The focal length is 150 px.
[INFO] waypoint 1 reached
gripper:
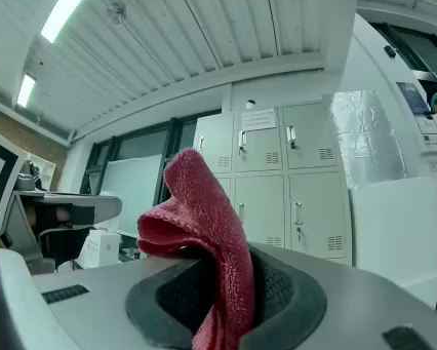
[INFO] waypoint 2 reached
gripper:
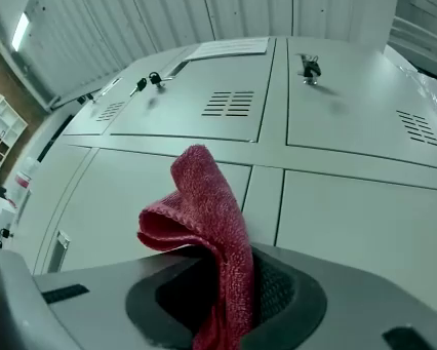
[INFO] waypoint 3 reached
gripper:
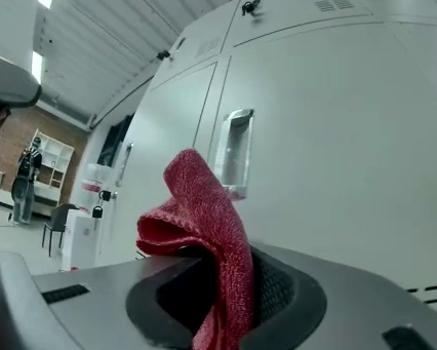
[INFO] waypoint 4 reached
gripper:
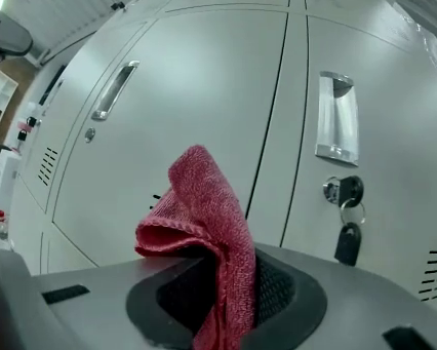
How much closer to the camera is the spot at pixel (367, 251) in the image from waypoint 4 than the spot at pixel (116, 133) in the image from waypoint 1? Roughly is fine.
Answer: 115 inches.
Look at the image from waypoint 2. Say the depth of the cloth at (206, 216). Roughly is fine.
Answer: Roughly 3 inches.
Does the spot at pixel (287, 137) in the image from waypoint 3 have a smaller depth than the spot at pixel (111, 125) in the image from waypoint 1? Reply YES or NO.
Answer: YES.
